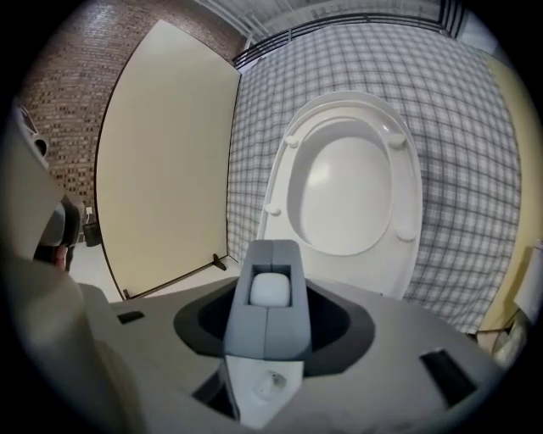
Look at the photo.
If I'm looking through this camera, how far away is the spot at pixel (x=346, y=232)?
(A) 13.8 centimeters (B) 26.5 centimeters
B
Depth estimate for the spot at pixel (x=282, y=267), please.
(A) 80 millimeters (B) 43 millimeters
A
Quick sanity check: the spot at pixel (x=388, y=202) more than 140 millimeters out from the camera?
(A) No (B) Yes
B
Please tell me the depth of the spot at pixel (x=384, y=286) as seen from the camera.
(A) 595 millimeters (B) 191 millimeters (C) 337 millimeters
B
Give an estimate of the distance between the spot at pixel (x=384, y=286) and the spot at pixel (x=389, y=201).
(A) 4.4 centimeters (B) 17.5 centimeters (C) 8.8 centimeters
B
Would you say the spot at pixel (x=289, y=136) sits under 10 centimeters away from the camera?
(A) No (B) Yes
A
